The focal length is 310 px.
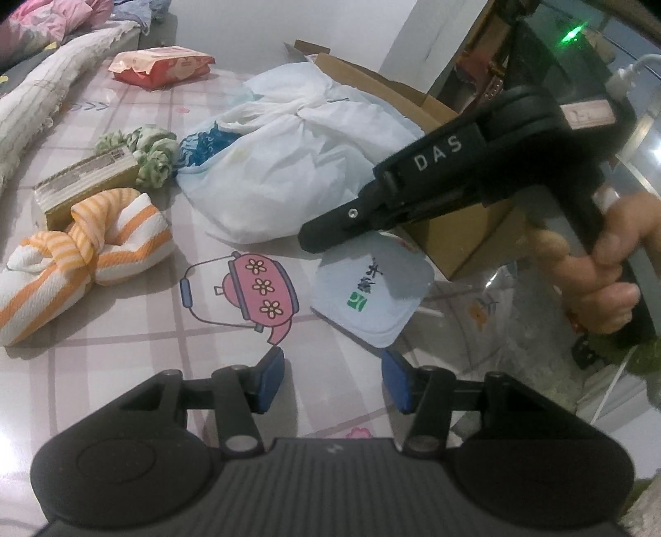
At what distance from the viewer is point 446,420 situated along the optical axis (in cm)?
7.0

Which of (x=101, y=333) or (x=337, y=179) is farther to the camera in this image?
(x=337, y=179)

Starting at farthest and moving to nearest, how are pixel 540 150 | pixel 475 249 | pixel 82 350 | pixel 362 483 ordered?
pixel 475 249, pixel 82 350, pixel 540 150, pixel 362 483

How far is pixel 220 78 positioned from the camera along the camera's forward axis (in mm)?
472

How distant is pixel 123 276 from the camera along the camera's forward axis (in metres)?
0.14

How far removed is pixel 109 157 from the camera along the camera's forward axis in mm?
138

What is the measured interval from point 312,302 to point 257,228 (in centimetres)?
6.1

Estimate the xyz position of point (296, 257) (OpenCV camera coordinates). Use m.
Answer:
(-0.028, -0.017, 0.225)

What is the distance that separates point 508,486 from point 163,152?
0.27 metres

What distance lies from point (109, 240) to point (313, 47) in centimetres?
212.1

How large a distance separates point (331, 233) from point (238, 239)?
0.08 m

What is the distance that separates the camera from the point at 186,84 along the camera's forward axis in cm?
39.9

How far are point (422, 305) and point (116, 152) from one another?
0.827ft

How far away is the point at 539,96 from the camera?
0.234 feet

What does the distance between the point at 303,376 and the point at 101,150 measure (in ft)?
0.77

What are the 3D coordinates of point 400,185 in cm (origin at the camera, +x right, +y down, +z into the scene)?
(2.4, -3.5, 10.6)

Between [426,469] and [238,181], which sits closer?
[426,469]

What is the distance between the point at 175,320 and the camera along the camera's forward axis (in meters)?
0.15

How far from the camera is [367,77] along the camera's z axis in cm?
31.8

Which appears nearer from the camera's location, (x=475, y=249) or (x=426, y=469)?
(x=426, y=469)

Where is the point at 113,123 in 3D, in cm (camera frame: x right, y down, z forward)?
(-25.2, -18.0, 24.9)

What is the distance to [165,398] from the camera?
75mm

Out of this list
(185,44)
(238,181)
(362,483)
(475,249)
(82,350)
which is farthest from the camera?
(185,44)
